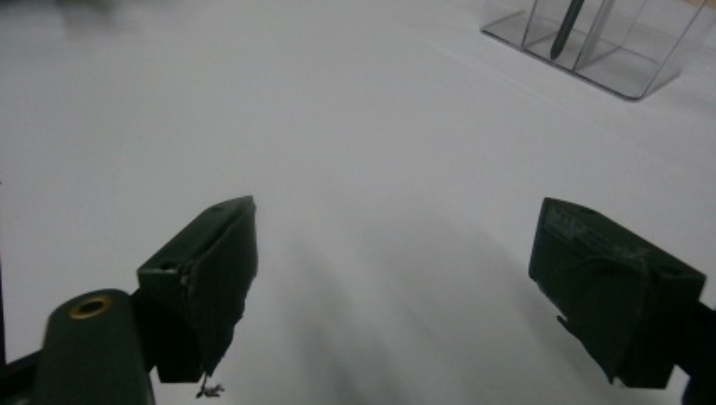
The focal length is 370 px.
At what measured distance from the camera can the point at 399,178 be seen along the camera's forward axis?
18.7 cm

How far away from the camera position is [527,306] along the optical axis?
0.140m

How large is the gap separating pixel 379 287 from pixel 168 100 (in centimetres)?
19.2

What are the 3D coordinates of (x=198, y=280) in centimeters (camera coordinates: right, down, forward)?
(-2.9, 1.4, 6.6)

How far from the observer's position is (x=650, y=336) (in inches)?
2.56

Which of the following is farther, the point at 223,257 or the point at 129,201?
the point at 129,201

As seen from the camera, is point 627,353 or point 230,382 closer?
point 627,353

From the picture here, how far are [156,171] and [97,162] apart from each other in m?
0.037

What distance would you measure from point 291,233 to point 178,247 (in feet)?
0.318

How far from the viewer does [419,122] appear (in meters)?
0.216

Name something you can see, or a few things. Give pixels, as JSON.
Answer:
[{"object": "clear compartment box", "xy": [591, 43]}]

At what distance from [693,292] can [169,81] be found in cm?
28.8

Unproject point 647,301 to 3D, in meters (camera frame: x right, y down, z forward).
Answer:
(0.050, 0.017, 0.063)

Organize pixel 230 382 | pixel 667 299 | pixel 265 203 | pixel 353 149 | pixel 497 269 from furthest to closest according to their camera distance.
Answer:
1. pixel 353 149
2. pixel 265 203
3. pixel 497 269
4. pixel 230 382
5. pixel 667 299

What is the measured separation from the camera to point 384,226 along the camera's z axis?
0.548 feet

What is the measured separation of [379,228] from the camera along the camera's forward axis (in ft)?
0.547

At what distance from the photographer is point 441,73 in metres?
0.250

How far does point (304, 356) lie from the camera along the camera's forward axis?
0.428 ft
